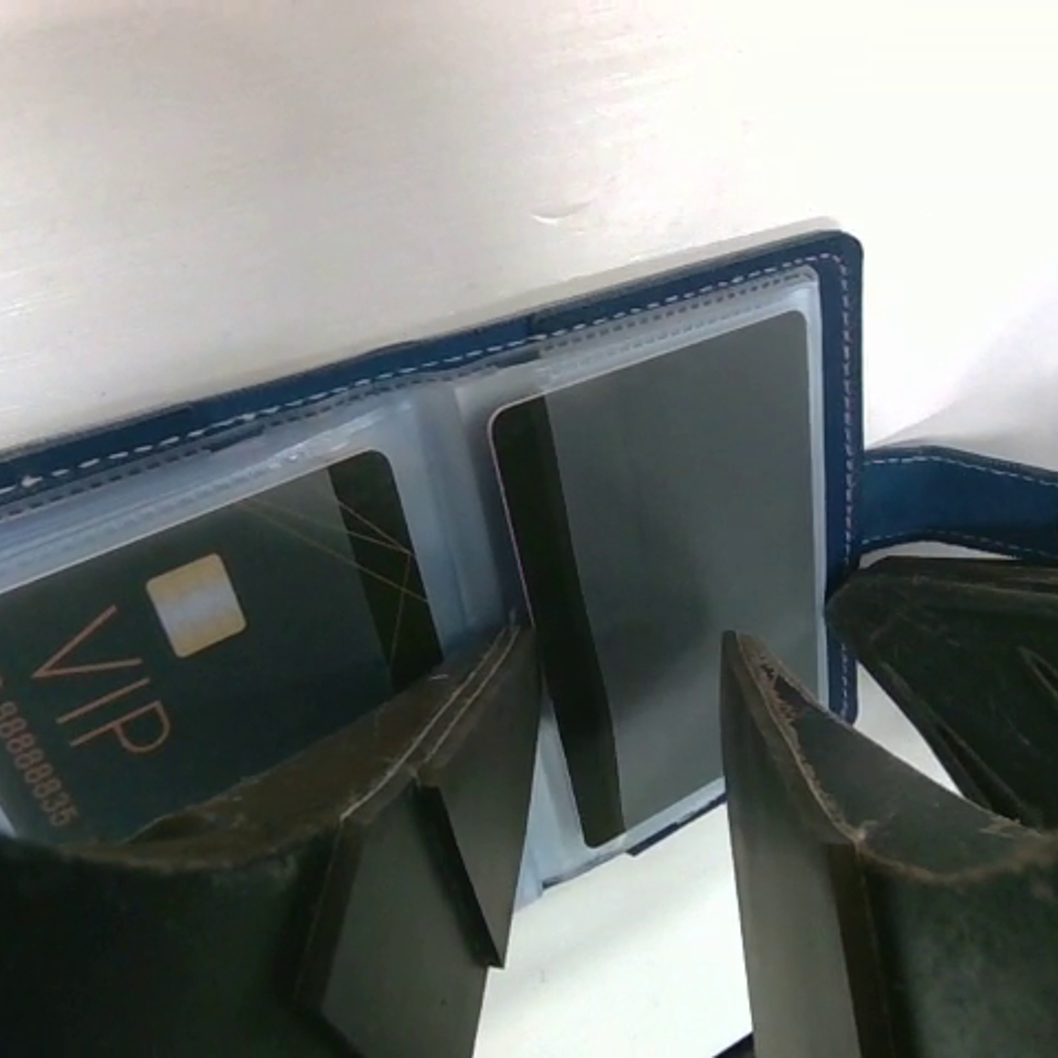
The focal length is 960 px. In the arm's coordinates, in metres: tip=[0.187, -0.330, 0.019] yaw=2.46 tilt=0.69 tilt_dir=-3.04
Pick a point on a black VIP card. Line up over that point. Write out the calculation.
Black VIP card: pixel (148, 673)
Going straight down, the gripper lands at: (607, 632)
Error right in the picture: about -0.065 m
Error up in the picture: about 0.013 m, after correcting for the viewing angle (in raw pixels, the point is below the landing spot)
Picture right, in the arm's axes = (cos(yaw), sin(yaw)) = (cos(2.46), sin(2.46)) = (-0.777, 0.630)
Picture up, in the arm's axes = (-sin(yaw), cos(yaw)) = (-0.630, -0.777)
Move = error right * picture right + error up * picture up = -0.065 * (-0.777, 0.630) + 0.013 * (-0.630, -0.777) = (0.042, -0.051) m
New position = tip + move = (0.187, -0.330) + (0.042, -0.051) = (0.229, -0.381) m
Distance to move = sqrt(0.042^2 + (-0.051)^2) = 0.066 m
Lined up before moving (within 0.02 m)? 0.066 >= 0.02, so no
